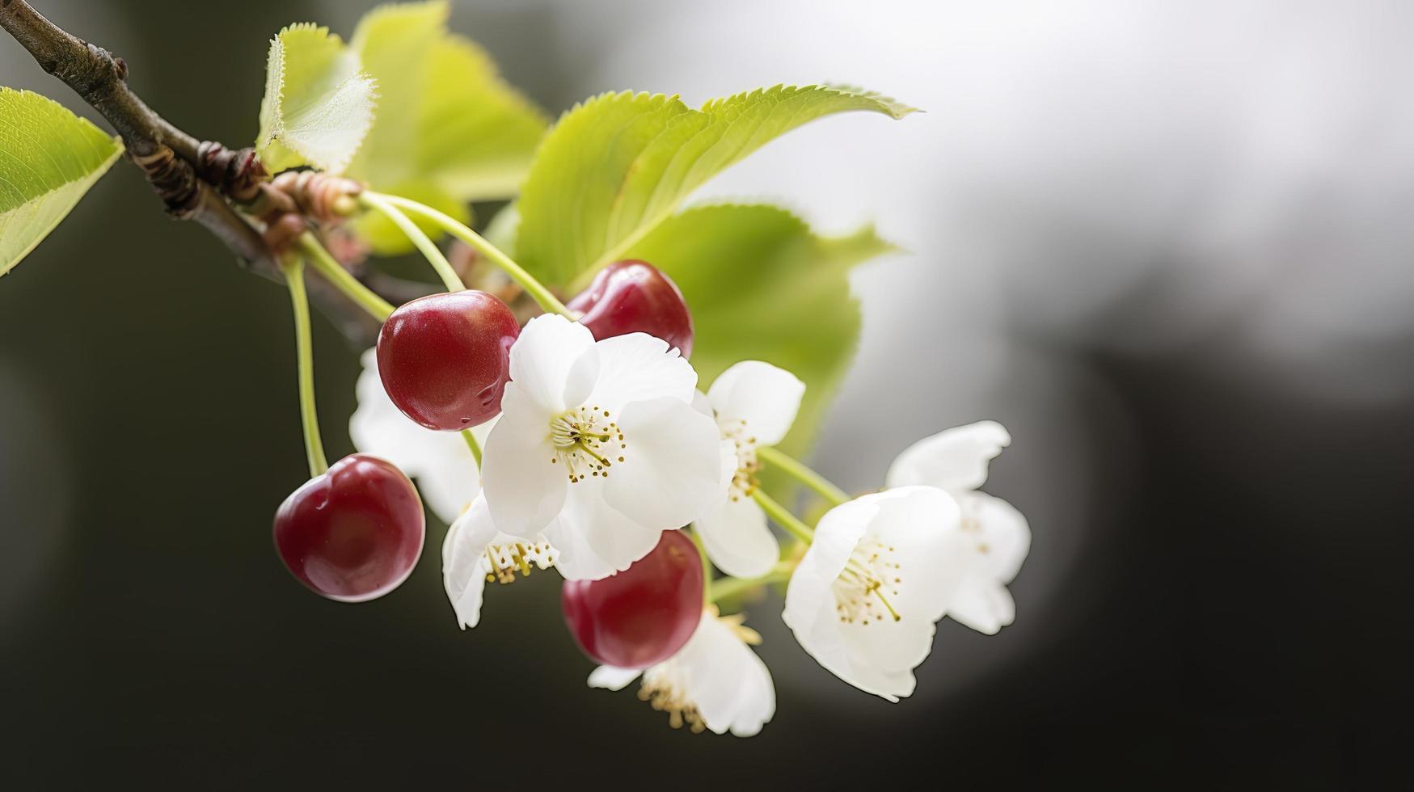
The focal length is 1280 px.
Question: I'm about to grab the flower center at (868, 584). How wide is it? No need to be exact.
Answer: 1 cm

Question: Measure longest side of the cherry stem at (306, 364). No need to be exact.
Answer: 3 cm

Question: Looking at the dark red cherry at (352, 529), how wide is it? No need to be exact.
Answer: 2 cm

